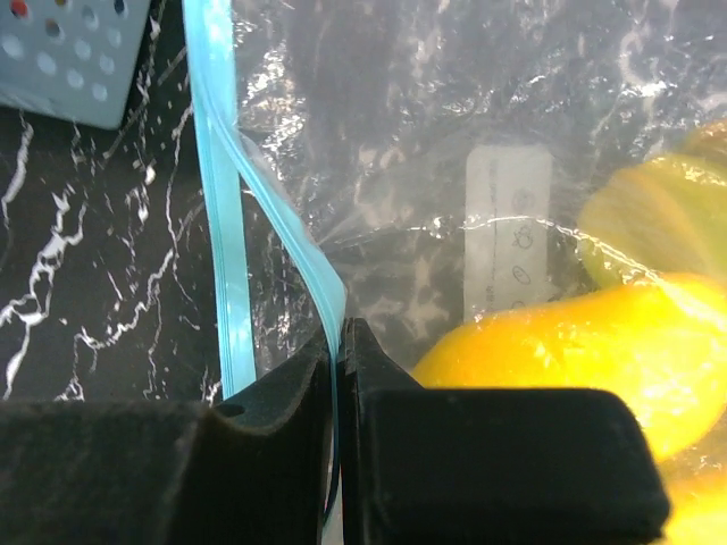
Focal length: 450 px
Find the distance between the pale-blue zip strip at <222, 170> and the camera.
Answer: around 9.3 inches
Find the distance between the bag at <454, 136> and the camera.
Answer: around 8.3 inches
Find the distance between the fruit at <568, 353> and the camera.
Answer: around 5.7 inches
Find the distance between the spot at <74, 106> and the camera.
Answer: around 8.6 inches
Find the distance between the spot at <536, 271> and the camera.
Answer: around 8.0 inches
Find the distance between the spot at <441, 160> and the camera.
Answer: around 8.4 inches
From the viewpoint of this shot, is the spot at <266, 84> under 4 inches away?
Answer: no
